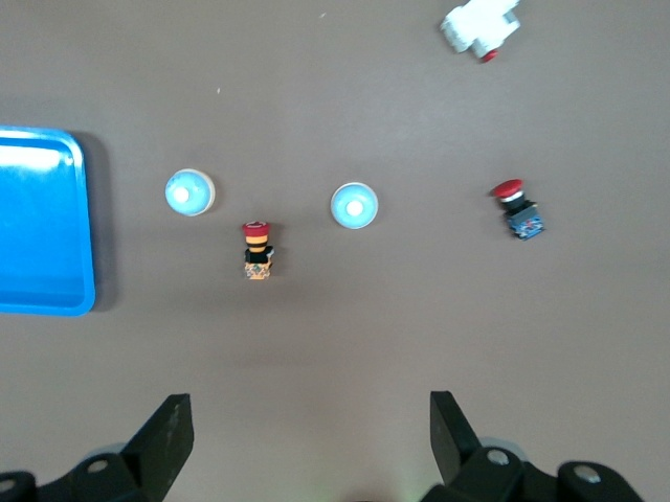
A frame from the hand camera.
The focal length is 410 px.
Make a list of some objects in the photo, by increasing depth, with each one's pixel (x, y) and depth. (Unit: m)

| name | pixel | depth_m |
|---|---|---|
| small toy figurine | [482, 26] | 0.483 |
| light blue round cap | [353, 205] | 0.528 |
| light blue round cap | [190, 192] | 0.531 |
| small toy figurine | [521, 215] | 0.535 |
| small toy figurine | [259, 254] | 0.559 |
| blue plastic tray | [46, 265] | 0.599 |

